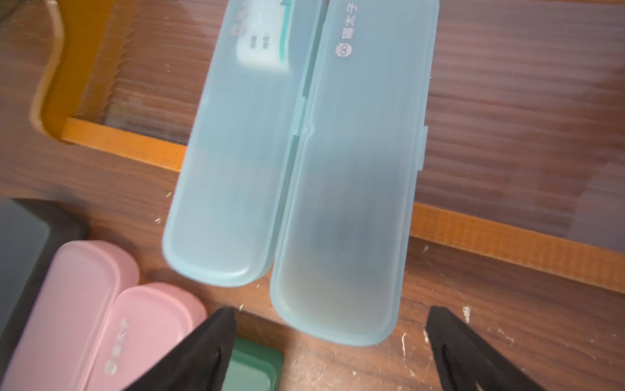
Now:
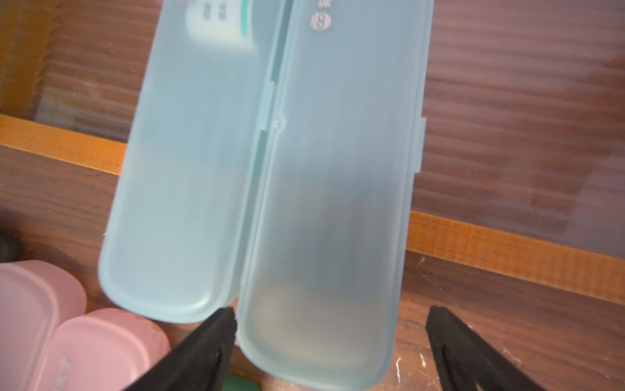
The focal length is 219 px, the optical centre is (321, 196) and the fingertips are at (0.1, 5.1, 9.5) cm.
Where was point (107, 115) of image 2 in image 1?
[165, 123]
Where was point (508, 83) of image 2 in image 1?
[502, 99]
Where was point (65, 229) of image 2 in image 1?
[125, 216]
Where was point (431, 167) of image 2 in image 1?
[435, 168]
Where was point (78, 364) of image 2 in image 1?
[136, 324]
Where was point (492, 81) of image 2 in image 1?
[488, 97]
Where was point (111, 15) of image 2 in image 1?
[170, 42]
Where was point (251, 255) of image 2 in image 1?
[283, 235]
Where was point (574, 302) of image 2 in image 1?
[559, 286]
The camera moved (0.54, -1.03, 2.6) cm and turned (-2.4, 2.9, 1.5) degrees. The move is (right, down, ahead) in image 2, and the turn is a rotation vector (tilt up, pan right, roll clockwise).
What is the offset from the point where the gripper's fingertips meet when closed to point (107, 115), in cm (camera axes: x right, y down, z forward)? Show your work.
Same point in image 1: (165, 123)
Lens distortion: small
Without the rotation = (165, 123) rotated by (2.4, -2.9, -1.5) degrees = (143, 114)
Parallax in x = 143 - 107 = 36 px
Pixels from centre = 143 - 321 = -178 px
Depth = (focal length * move right - pixels from centre * move ahead) / parallax = (219 * 0.54 - (-178) * 2.6) / 36 = (118.26 - (-462.8)) / 36 = 581.06 / 36 = 16.1 cm
Right of the camera: about -15.8 cm
Down from the camera: about -5.5 cm
Offset = (right, down, depth) - fingertips = (-15.8, -5.5, 16.1) - (0.1, 5.1, 9.5) = (-15.9, -10.6, 6.6) cm
Would the fingertips close on that exact spot? no
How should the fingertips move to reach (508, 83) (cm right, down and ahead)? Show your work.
Same point in image 1: (502, 99)
Lens distortion: small
Without the rotation = (502, 99) rotated by (2.4, -2.9, -1.5) degrees = (485, 87)
Parallax in x = 485 - 508 = -23 px
Pixels from centre = 485 - 321 = 164 px
Depth = (focal length * move right - pixels from centre * move ahead) / parallax = (219 * 0.54 - 164 * 2.6) / (-23) = (118.26 - 426.4) / (-23) = -308.14 / (-23) = 13.4 cm
Right of the camera: about 11.5 cm
Down from the camera: about -6.5 cm
Offset = (right, down, depth) - fingertips = (11.5, -6.5, 13.4) - (0.1, 5.1, 9.5) = (11.4, -11.6, 3.9) cm
Would the fingertips close on that exact spot? no
